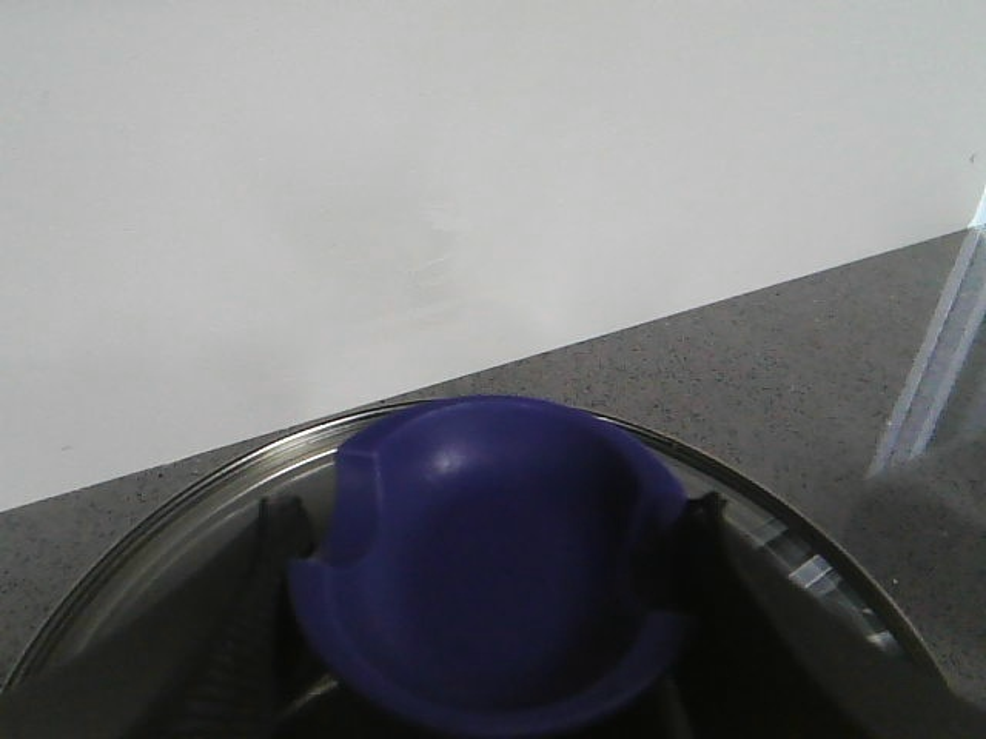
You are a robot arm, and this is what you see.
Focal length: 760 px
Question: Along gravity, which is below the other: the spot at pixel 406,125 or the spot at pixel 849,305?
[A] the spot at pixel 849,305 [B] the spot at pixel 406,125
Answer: A

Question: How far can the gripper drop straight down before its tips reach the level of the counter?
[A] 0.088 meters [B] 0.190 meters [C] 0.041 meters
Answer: B

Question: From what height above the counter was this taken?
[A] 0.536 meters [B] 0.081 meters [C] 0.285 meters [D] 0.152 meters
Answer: C

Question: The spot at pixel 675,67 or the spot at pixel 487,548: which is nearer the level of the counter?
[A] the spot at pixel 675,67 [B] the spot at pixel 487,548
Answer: A

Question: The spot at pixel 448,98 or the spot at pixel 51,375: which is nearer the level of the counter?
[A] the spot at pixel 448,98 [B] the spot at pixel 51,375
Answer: B

